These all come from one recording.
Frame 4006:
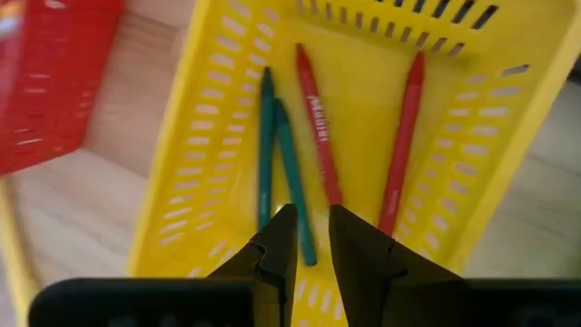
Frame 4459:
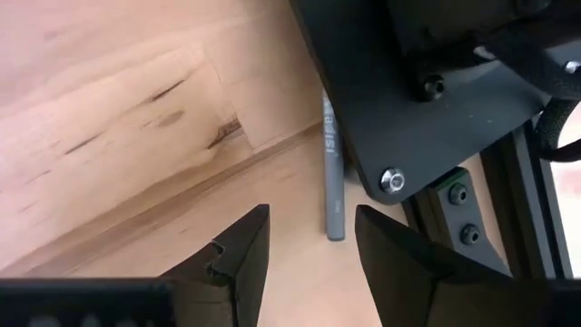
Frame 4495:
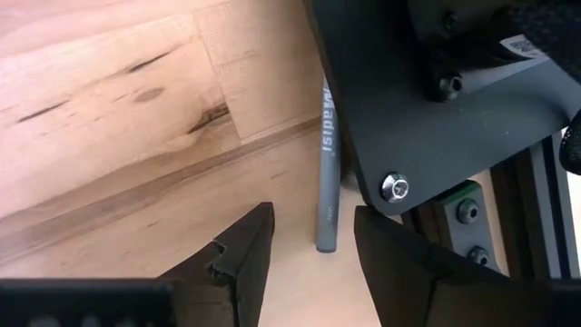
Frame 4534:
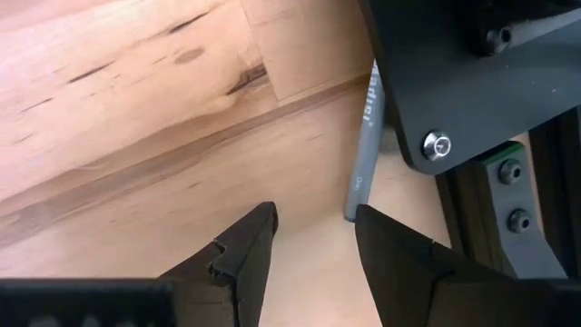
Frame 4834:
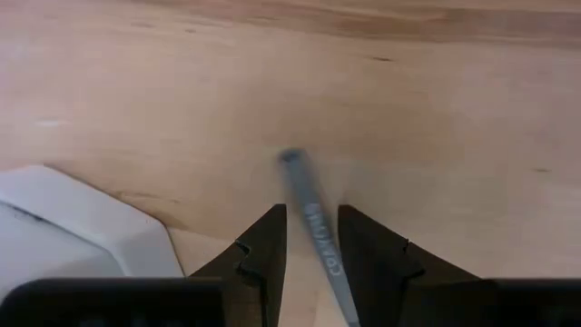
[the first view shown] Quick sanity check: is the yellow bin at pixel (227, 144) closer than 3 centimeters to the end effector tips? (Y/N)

N

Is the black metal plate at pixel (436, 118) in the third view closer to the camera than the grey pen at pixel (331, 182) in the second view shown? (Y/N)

Y

